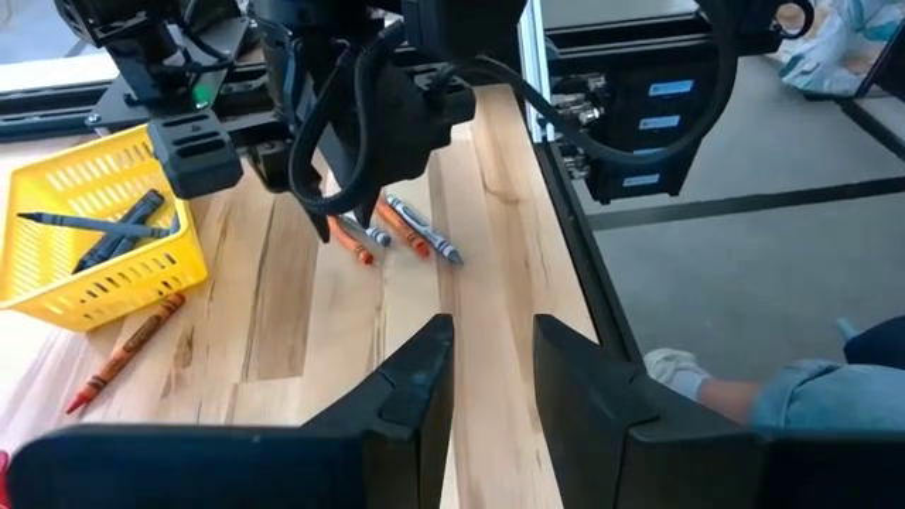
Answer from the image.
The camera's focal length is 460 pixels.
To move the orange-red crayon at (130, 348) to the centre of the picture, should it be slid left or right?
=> right
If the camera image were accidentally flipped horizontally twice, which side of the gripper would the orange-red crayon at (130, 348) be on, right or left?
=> left
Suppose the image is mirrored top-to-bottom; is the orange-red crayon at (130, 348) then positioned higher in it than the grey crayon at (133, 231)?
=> yes
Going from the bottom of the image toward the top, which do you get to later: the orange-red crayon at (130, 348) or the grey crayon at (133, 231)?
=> the grey crayon
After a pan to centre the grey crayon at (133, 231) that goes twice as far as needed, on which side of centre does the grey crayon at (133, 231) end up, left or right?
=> right
